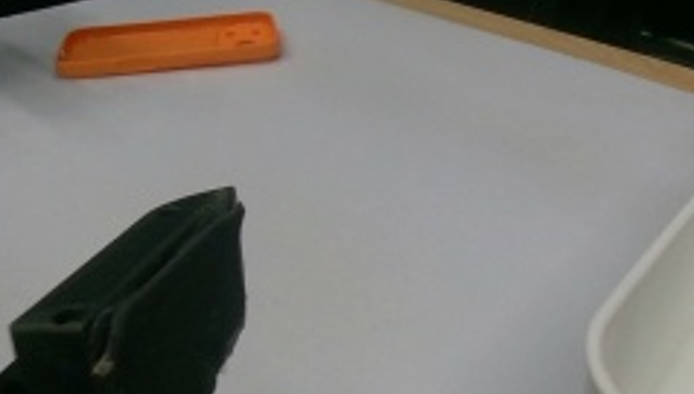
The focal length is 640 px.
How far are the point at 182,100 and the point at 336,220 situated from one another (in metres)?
0.170

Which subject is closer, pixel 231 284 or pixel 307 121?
pixel 231 284

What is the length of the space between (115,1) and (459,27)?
1.023ft

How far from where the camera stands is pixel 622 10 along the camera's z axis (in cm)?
178.6

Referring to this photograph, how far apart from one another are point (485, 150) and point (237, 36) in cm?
23.9

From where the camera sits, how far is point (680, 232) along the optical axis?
14.5cm

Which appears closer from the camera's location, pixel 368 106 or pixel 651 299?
pixel 651 299

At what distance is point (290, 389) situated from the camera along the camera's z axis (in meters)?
0.233

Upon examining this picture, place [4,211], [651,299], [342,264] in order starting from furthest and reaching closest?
1. [4,211]
2. [342,264]
3. [651,299]

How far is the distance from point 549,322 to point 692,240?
0.093 metres

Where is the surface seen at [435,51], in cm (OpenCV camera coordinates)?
(7.0, -11.4, 48.9)

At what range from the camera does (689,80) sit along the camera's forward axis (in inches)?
18.50

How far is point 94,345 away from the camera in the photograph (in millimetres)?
66

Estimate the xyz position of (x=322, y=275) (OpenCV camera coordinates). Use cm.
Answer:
(-1.0, 3.4, 28.1)

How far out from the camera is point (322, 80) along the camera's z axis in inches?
17.68

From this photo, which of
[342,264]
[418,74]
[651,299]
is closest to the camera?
[651,299]

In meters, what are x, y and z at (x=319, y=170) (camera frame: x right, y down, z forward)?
(-0.014, -0.014, 0.351)

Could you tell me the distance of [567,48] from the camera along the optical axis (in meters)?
0.534

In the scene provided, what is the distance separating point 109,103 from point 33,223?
126 millimetres

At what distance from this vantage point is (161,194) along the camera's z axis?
1.115 feet

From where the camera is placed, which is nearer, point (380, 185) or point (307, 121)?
point (380, 185)

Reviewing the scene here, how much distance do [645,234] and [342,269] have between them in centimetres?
14.6

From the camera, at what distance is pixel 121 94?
440 mm
